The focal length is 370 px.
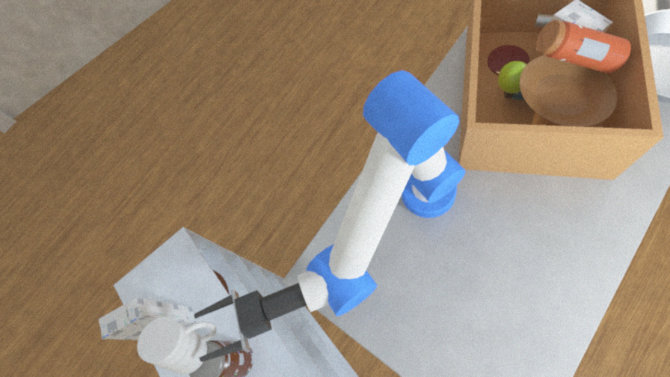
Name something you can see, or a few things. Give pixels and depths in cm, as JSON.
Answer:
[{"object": "coaster", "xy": [505, 57], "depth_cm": 90.7}, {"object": "mug", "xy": [174, 345], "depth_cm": 58.8}, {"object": "jar", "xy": [582, 46], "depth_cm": 66.6}, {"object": "plate", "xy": [567, 92], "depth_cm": 73.7}]

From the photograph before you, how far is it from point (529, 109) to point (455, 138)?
0.18 meters

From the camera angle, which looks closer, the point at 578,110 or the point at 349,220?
the point at 349,220

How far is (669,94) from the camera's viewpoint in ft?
2.61

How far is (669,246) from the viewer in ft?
4.66

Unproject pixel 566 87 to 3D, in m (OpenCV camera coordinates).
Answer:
(0.459, -0.201, 0.742)

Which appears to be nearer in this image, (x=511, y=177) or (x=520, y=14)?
(x=511, y=177)

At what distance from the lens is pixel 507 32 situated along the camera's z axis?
939 mm

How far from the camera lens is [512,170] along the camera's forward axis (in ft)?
2.59

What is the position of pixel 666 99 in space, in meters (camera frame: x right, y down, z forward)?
(0.678, -0.183, 0.766)

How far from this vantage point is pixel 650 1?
2.931 feet

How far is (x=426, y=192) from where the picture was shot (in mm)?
675

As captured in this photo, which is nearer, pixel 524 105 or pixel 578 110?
pixel 578 110

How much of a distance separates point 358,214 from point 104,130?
224.1 cm

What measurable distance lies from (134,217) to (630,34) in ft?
6.85

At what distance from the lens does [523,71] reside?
74.3 cm

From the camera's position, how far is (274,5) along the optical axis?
93.30 inches

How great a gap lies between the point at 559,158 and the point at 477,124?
18.5cm
